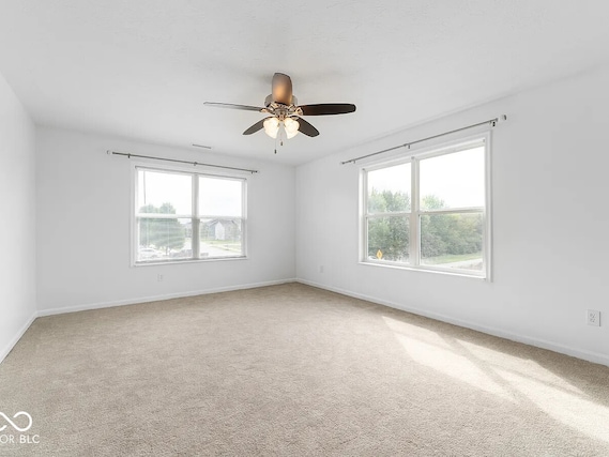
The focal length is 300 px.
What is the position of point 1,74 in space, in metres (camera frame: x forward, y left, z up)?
(2.61, 2.64, 1.34)

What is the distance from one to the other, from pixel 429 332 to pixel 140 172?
4.60 meters

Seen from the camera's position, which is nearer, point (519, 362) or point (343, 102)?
point (519, 362)

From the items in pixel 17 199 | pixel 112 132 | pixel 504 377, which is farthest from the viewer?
pixel 112 132

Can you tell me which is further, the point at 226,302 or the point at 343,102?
the point at 226,302

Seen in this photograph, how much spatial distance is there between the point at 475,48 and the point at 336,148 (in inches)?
110

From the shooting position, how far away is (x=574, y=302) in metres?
2.59

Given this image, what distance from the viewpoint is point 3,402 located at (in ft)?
6.27

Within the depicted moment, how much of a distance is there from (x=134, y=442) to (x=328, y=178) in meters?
4.52

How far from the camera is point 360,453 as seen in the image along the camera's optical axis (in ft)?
4.84

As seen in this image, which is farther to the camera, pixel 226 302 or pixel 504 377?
pixel 226 302

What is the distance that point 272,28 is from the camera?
2.02m

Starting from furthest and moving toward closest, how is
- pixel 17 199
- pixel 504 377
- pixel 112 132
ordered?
pixel 112 132, pixel 17 199, pixel 504 377

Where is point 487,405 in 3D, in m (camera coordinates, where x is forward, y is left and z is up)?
(1.88, -1.16, -1.12)

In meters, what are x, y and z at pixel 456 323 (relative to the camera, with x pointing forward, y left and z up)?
(3.44, -1.77, -1.11)

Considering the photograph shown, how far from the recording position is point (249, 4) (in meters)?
1.81

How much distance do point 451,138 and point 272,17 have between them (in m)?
2.51

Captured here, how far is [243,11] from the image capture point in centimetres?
186

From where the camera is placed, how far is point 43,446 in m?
1.53

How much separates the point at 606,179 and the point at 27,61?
15.9 ft

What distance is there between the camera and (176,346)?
2.88 m

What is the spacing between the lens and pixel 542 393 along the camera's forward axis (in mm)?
2013

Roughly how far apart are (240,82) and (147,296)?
356cm
